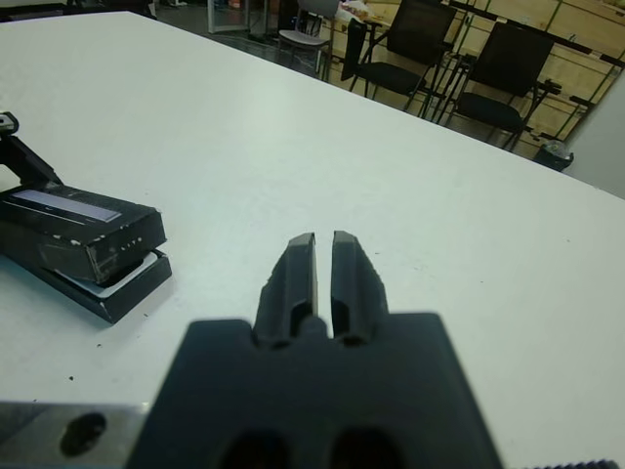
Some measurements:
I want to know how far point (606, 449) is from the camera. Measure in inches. approx. 7.4 inches
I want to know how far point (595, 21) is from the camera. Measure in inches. approx. 69.2 inches
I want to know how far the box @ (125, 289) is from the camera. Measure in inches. approx. 7.1 inches
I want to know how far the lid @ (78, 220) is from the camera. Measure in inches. approx. 6.6 inches
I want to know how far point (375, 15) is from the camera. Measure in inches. approx. 88.6 inches
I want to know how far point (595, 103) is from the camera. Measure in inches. approx. 78.5 inches
